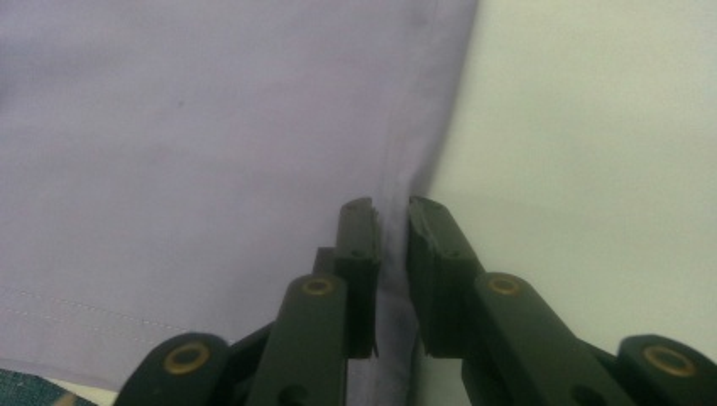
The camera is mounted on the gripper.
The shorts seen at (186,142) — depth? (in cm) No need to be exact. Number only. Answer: 15
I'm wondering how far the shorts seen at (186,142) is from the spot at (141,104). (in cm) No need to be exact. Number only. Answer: 3
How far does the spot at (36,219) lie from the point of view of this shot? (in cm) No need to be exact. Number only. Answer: 15
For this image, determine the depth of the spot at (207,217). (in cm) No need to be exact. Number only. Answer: 14
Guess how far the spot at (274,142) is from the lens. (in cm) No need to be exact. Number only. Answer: 15
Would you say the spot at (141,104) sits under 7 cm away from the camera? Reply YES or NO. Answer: NO
